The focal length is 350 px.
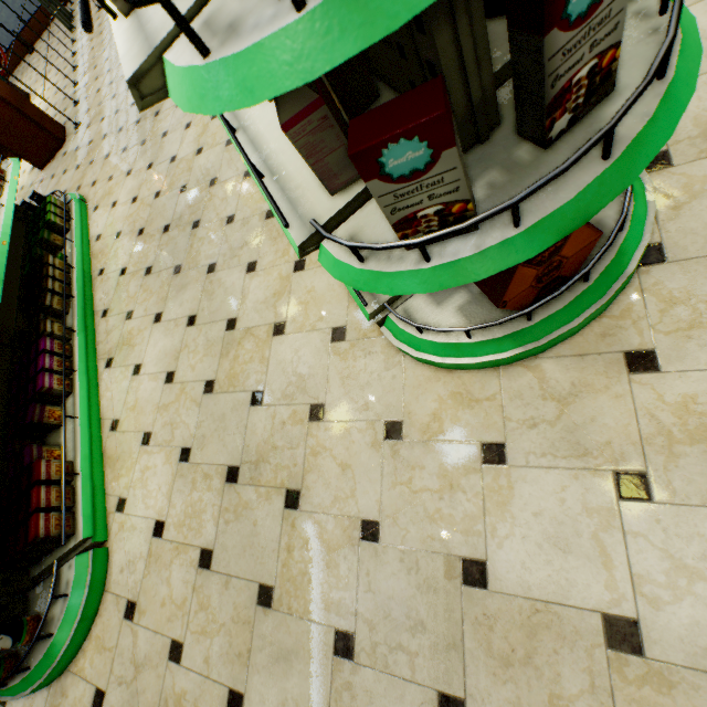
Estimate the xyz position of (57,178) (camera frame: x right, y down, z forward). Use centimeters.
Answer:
(-459, -272, 549)

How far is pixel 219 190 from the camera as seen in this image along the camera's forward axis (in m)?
3.08

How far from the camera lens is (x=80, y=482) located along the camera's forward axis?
239 cm

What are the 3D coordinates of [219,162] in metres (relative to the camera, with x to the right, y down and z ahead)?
(-1.23, -1.74, 3.24)

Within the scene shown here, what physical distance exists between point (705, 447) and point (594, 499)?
0.37m

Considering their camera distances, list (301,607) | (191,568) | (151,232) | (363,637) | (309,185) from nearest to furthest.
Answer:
(309,185) → (363,637) → (301,607) → (191,568) → (151,232)

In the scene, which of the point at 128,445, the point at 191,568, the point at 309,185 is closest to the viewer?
the point at 309,185

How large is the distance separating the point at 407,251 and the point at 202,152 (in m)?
3.38

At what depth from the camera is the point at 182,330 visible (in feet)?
8.73

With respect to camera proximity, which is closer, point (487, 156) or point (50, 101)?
point (487, 156)

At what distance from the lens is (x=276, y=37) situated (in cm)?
49

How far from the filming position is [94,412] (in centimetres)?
278

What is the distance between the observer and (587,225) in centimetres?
109

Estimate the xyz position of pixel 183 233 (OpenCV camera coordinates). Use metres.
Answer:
(-1.50, -1.06, 3.12)

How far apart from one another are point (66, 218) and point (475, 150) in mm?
4944

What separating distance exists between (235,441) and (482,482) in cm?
137

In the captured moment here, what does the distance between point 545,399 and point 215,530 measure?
178 cm

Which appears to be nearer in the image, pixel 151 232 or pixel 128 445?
pixel 128 445

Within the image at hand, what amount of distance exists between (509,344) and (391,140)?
97cm

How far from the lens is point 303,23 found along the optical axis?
47cm

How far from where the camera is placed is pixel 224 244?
277cm

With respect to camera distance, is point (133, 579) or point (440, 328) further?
point (133, 579)

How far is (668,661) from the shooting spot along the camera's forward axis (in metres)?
1.02
